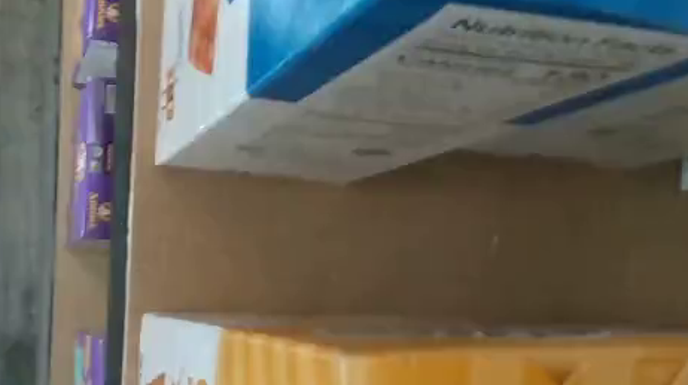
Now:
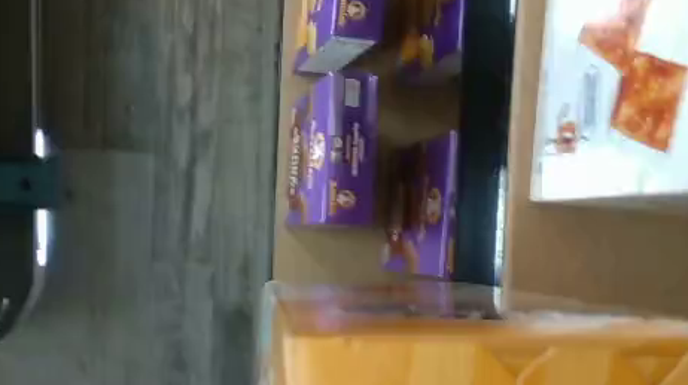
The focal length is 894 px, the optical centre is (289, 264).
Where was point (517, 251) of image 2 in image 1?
[140, 223]
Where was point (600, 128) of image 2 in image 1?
[184, 64]
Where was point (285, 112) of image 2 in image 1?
[64, 126]
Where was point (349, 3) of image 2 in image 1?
[108, 6]
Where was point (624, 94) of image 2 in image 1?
[194, 19]
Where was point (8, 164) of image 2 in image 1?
out of view
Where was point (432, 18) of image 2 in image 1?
hidden
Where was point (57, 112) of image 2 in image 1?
out of view
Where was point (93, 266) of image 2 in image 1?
out of view
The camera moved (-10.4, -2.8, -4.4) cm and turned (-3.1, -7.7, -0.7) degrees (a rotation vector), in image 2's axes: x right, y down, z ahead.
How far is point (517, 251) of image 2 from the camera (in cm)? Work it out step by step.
Match in image 1: (140, 223)
Lens distortion: small
Corrected for the turn = (140, 223) rotated by (3.1, 7.7, 0.7) degrees = (262, 174)
Shift in x = 262 − 517 = -255 px
Pixels from centre = 262 − 289 = -27 px
Depth = (focal length × move right − pixels from centre × move ahead) / shift = (894 × (-10.4) − (-27) × (-4.4)) / (-255) = (-9297.6 − 118.8) / (-255) = -9416.4 / (-255) = 36.9 cm
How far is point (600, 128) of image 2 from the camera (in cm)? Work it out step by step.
Match in image 1: (184, 64)
Lens distortion: small
Corrected for the turn = (184, 64) rotated by (3.1, 7.7, 0.7) degrees = (307, 13)
Shift in x = 307 − 600 = -293 px
Pixels from centre = 307 − 289 = 18 px
Depth = (focal length × move right − pixels from centre × move ahead) / shift = (894 × (-10.4) − 18 × (-4.4)) / (-293) = (-9297.6 − (-79.2)) / (-293) = -9218.4 / (-293) = 31.5 cm
